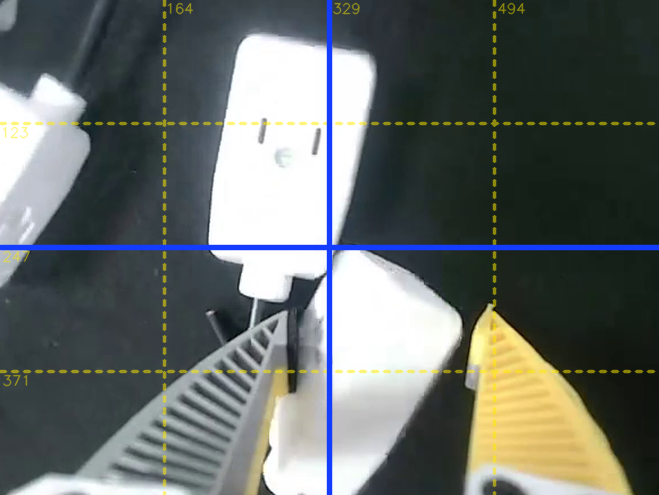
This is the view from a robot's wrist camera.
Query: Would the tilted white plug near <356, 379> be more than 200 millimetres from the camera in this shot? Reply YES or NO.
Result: NO
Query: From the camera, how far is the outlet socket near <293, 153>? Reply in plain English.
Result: The estimated depth of the outlet socket near <293, 153> from the camera is 98 millimetres.
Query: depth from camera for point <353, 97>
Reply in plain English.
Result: Point <353, 97> is at a depth of 97 millimetres.
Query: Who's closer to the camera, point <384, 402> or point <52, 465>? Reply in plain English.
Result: Checking point <384, 402> against point <52, 465>, the one with less depth is point <384, 402>.
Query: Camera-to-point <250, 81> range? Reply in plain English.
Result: Looking through the camera, point <250, 81> is about 97 millimetres away.
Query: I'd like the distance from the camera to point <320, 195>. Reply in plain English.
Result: The photo places point <320, 195> at a depth of 99 millimetres.
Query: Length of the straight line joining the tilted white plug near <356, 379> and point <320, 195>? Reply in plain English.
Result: Measured point to point, the tilted white plug near <356, 379> and point <320, 195> are 36 millimetres apart.
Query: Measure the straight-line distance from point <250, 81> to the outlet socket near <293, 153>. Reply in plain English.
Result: Measured in 3D, the distance from point <250, 81> to the outlet socket near <293, 153> is 15 millimetres.
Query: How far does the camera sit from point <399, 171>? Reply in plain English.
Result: From the viewpoint of this photo, point <399, 171> is 120 millimetres away.
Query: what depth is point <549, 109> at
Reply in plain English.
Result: From the viewpoint of this photo, point <549, 109> is 117 millimetres away.
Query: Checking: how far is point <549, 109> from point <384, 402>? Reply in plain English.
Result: Straight-line distance, point <549, 109> to point <384, 402>: 74 millimetres.
